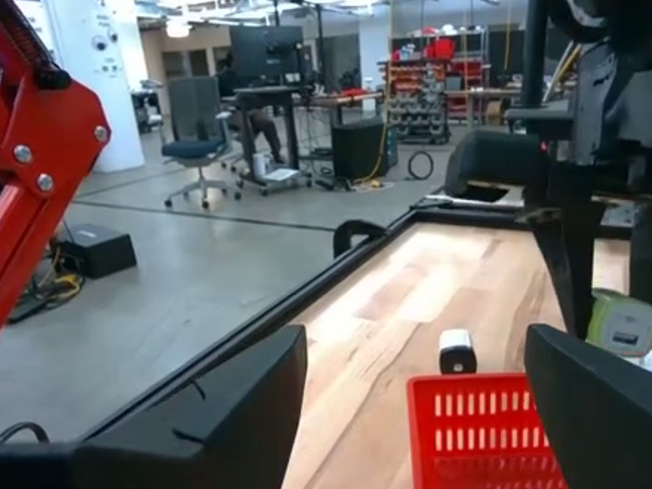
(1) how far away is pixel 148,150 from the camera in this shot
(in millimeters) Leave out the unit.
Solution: 5732
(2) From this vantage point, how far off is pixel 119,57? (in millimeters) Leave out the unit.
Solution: 4693
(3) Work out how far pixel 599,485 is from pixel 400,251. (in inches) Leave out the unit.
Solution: 23.8
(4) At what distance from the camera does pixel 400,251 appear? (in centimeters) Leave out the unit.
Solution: 67.5
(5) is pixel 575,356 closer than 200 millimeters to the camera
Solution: Yes
